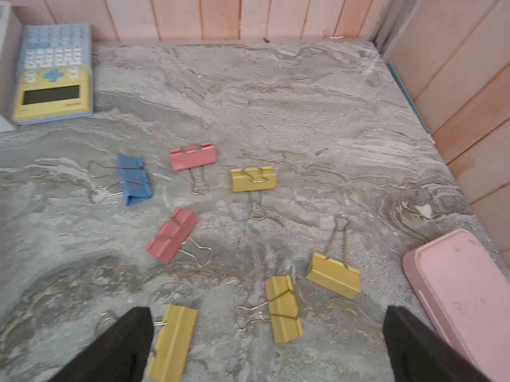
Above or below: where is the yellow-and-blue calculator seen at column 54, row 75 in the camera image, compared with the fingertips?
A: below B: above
B
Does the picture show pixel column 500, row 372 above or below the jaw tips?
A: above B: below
B
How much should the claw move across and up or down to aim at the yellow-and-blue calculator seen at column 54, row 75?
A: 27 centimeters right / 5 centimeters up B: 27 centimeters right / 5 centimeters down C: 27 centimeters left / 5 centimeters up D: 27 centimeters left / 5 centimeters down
C
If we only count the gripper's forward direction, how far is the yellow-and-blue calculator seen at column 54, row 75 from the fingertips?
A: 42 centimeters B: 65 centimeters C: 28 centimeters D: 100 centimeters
C
